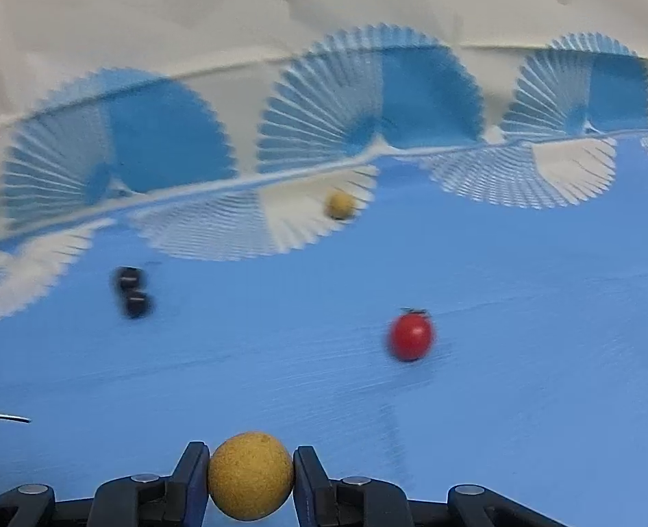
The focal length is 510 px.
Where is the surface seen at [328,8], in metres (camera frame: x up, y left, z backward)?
(0.277, -0.013, -0.509)

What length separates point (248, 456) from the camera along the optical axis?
0.125 metres

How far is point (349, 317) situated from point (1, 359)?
31.4cm

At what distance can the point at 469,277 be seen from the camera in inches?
16.36

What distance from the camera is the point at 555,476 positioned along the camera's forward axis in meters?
0.269

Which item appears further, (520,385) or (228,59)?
(228,59)

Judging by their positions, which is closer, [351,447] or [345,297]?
[351,447]

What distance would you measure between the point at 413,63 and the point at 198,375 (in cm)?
40.6

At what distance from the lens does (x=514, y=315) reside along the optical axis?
1.239ft

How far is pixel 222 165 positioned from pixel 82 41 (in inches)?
8.36

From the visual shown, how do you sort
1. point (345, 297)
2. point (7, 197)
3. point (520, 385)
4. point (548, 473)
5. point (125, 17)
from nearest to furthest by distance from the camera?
point (548, 473), point (520, 385), point (345, 297), point (125, 17), point (7, 197)

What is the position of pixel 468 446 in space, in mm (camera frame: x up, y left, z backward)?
(-109, -92, -295)

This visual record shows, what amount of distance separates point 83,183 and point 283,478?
1.651 ft

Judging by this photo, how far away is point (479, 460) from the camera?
0.287 metres

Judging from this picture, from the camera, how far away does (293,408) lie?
1.089ft

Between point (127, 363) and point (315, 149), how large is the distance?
319mm

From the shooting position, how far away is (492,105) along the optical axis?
1.891ft

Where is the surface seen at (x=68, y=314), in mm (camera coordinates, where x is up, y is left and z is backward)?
(-42, 234, -430)

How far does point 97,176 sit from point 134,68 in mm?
129

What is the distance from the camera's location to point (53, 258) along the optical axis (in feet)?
1.622

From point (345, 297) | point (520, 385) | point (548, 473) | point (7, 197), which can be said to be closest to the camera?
point (548, 473)

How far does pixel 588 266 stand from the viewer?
412 mm
